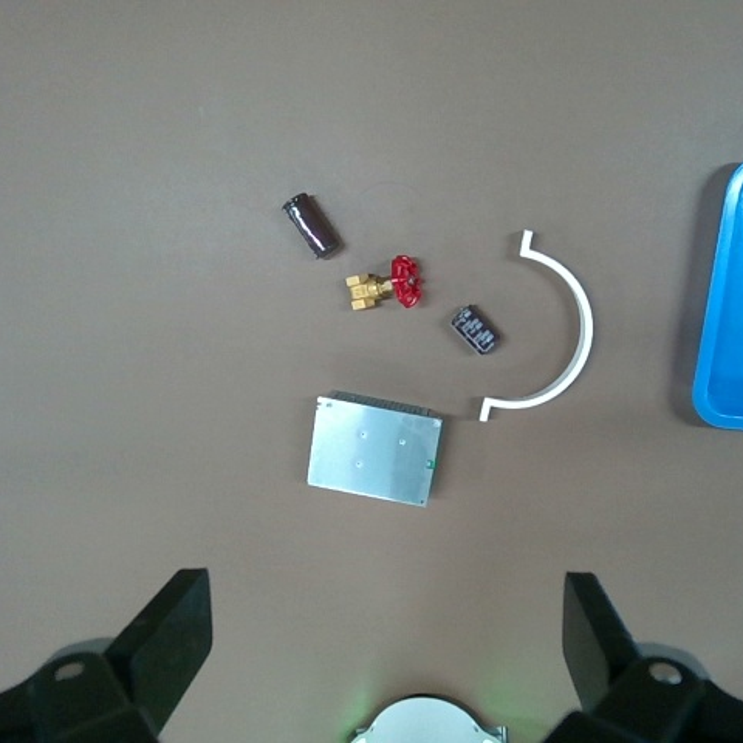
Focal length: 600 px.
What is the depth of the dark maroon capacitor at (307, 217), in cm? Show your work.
Physical span ≈ 6.6 cm
Opposite edges: (293, 197), (332, 253)
Apparent span = √((332 − 293)² + (253 − 197)²) = 68 px
Distance = focal length × physical span ÷ apparent span = 600 × 6.6 ÷ 68 = 58.2 cm
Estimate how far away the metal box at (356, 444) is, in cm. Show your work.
Physical span ≈ 12.8 cm
Opposite edges: (314, 436), (435, 459)
Apparent span = √((435 − 314)² + (459 − 436)²) = 123 px
Distance = focal length × physical span ÷ apparent span = 600 × 12.8 ÷ 123 = 62.4 cm
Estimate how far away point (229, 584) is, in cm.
70.6
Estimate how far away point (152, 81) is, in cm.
60.0
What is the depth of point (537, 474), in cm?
65.3
